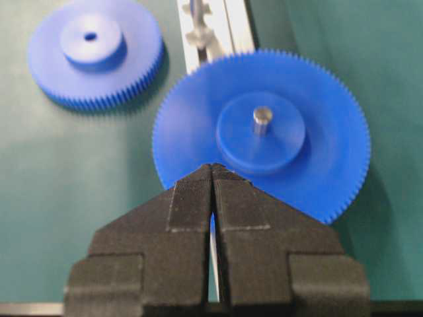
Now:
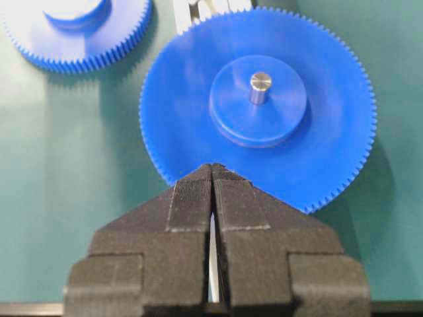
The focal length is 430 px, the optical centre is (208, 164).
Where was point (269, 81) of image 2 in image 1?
[270, 114]
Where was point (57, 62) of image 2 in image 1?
[76, 99]
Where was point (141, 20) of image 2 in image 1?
[154, 62]
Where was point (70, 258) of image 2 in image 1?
hidden
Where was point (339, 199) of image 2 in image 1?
[338, 222]
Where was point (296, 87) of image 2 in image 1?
[295, 120]
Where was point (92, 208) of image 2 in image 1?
hidden
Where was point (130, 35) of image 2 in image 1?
[144, 76]
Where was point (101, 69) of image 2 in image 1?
[117, 106]
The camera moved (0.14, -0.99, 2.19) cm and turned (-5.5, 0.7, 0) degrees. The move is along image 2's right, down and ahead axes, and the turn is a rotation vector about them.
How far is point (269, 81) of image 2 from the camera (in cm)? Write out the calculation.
Same point in image 1: (270, 114)
Lens distortion: small
With the camera's turn undone = (270, 114) rotated by (5.5, -0.7, 0) degrees = (266, 72)
Disparity in y = 72 - 81 = -9 px, too small to triangulate
Depth by eye ≈ 23.5 cm
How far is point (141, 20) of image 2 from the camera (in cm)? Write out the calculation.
Same point in image 1: (154, 62)
Lens distortion: small
With the camera's turn undone = (154, 62) rotated by (5.5, -0.7, 0) degrees = (147, 17)
Disparity in x = 147 - 141 = 6 px, too small to triangulate
Depth by eye ≈ 31.6 cm
